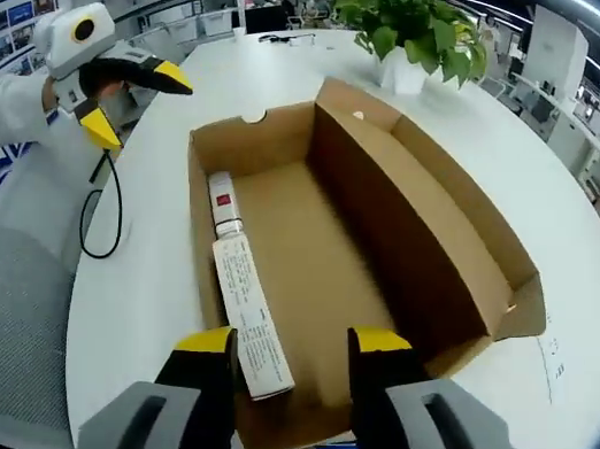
Please tell me whether pixel x=247, y=291 or the shoe box at x=317, y=253 is farther from the camera.
1) the shoe box at x=317, y=253
2) pixel x=247, y=291
1

Find the distance between the long white labelled strip at x=248, y=322 and the camera.
1) 14.0 centimetres
2) 9.2 centimetres
1

Which is nearer to the camera, would you say: pixel x=318, y=167 or pixel x=190, y=233?
1) pixel x=190, y=233
2) pixel x=318, y=167
1

For this image, determine the depth of pixel x=253, y=155.
1) 28.8 centimetres
2) 13.5 centimetres
3) 61.2 centimetres
1

Need depth of pixel x=291, y=18 from the camera.
1) 768.5 centimetres
2) 398.0 centimetres
2

distance from camera to pixel x=239, y=124?
1) 53.2 centimetres
2) 241.1 centimetres
3) 113.3 centimetres
4) 25.0 centimetres
4

